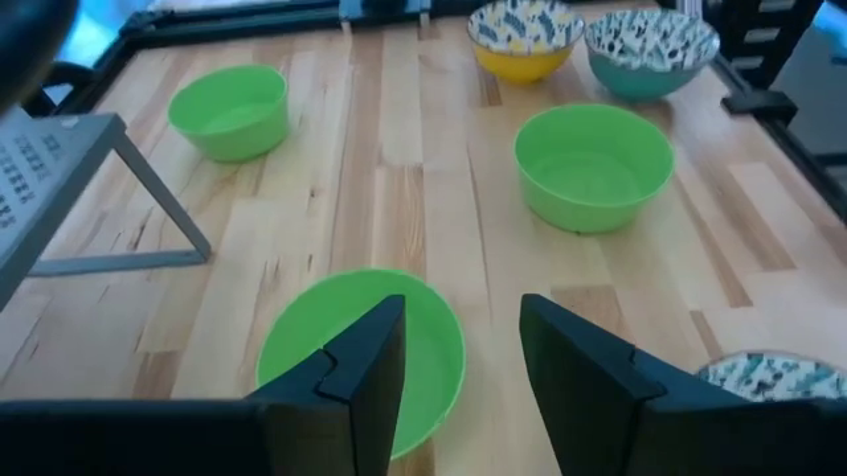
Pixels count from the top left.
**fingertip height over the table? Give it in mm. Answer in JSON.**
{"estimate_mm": 173}

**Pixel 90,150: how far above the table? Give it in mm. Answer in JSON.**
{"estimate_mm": 133}

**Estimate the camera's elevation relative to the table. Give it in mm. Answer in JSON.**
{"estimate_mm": 271}

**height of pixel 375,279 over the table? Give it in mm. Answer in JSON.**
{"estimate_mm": 38}

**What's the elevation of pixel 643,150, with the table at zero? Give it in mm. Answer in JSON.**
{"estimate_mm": 29}

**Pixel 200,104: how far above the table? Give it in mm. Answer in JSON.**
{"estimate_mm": 27}

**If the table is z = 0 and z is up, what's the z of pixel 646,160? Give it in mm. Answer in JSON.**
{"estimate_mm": 26}

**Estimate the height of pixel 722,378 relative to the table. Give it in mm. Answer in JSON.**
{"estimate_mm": 49}

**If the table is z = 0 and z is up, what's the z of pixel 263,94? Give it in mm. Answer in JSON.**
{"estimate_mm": 20}

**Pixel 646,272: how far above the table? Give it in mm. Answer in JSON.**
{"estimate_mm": 0}

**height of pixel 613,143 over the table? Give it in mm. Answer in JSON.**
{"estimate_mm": 20}

